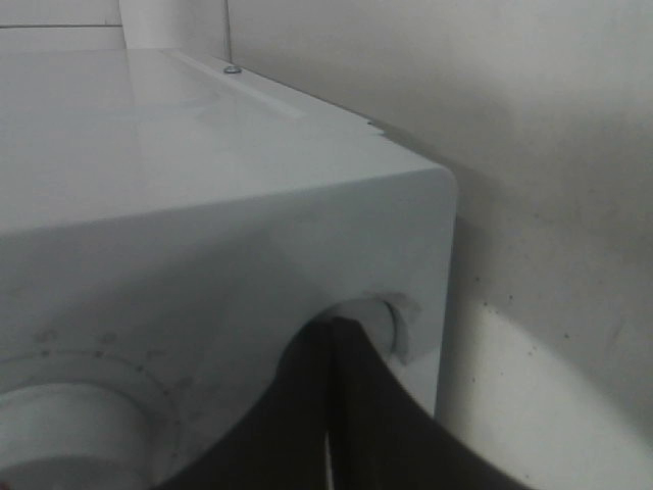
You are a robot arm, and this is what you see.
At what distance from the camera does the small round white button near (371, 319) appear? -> About 11.8 centimetres.
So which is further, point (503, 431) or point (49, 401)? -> Point (503, 431), it's more distant.
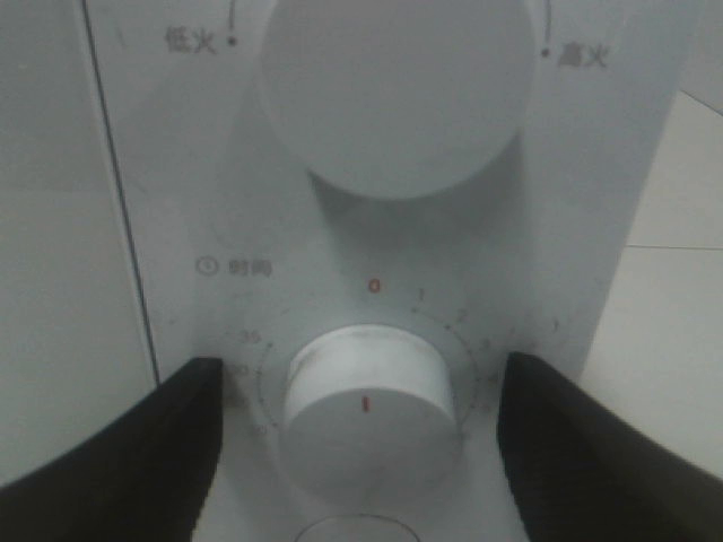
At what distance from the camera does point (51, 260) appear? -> About 10.7 centimetres.
